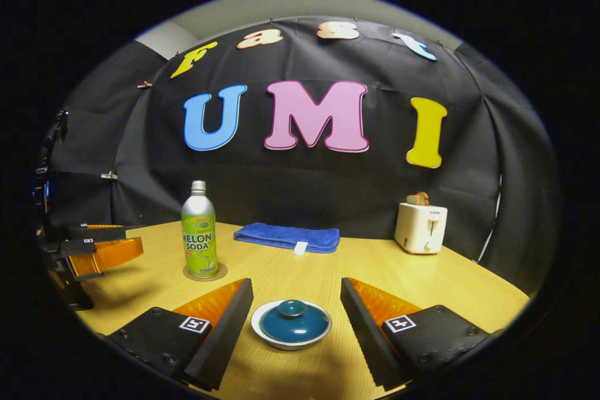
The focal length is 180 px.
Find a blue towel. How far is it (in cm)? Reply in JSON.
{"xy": [286, 236], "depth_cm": 61.9}
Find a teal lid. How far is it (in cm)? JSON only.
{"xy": [293, 322], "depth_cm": 12.9}
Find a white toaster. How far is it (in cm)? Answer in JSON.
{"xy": [421, 228], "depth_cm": 44.7}
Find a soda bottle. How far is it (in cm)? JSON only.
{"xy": [199, 232], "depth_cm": 27.5}
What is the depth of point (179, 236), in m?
0.52
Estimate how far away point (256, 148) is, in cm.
65.2
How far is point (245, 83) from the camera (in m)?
0.56
